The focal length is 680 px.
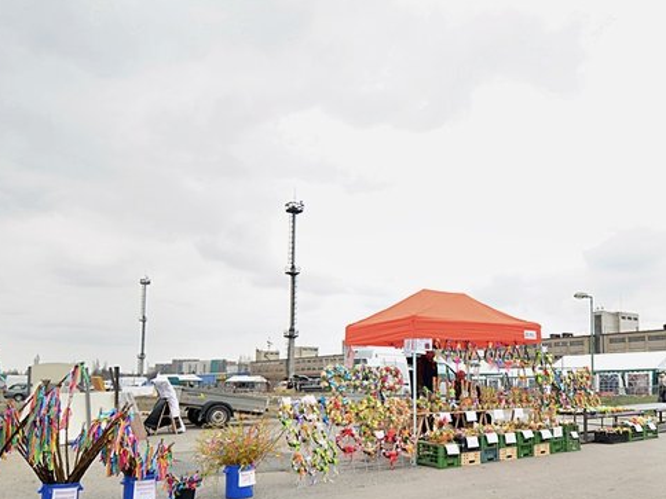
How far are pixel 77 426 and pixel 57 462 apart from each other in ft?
18.5

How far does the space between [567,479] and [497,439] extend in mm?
2483

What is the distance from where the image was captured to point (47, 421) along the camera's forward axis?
7.62 meters

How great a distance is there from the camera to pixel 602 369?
40.9 meters

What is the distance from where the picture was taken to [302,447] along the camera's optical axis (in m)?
9.66

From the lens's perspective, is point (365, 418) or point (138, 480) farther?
point (365, 418)

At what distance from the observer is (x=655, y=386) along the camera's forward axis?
39026 mm

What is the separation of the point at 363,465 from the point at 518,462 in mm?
2695

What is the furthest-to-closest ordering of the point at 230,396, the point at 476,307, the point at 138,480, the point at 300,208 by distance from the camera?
1. the point at 300,208
2. the point at 230,396
3. the point at 476,307
4. the point at 138,480

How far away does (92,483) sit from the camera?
35.0 feet

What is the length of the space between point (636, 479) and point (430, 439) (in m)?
3.55

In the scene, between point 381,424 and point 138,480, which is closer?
point 138,480

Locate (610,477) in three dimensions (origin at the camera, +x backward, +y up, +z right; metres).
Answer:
(-8.71, -3.20, 3.87)

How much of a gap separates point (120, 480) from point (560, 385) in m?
8.22

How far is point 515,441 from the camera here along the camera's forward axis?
11.4 m

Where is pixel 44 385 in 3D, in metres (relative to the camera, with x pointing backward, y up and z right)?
(-7.67, -1.50, -3.01)

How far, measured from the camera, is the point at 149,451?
846 centimetres

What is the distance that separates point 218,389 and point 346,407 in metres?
14.4

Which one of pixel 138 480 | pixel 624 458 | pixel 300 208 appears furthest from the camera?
pixel 300 208

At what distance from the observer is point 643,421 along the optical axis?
47.0 feet

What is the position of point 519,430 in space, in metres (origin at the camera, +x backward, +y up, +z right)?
(-11.68, -3.32, 3.39)

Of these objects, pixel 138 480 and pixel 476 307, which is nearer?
pixel 138 480

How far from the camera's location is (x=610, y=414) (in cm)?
1390
